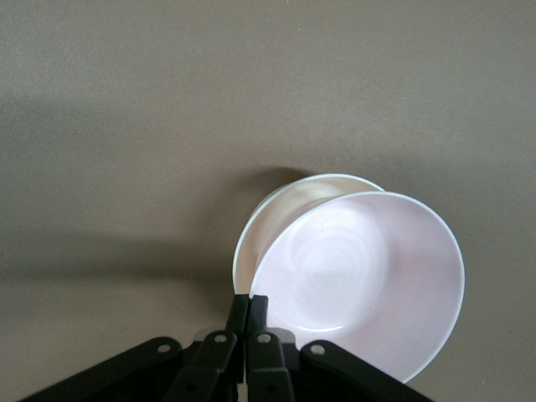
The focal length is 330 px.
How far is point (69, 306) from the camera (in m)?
0.211
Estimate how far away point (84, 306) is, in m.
0.212
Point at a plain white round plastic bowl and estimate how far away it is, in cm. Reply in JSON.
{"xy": [276, 213], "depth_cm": 21.8}
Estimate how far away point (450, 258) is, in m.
0.174
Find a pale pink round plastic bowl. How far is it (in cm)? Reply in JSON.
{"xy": [360, 280], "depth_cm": 21.0}
